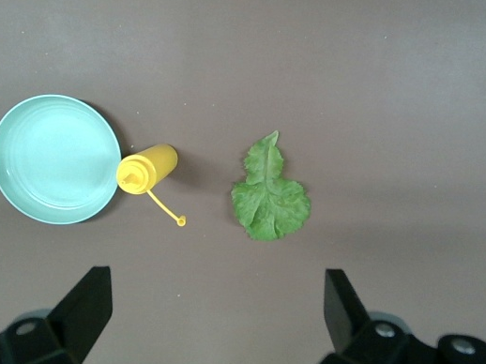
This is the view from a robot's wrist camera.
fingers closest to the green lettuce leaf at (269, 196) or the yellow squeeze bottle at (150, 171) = yellow squeeze bottle
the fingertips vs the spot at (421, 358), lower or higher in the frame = higher
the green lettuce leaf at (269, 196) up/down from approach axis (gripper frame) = down 6.5 cm
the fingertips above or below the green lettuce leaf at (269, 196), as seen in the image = below
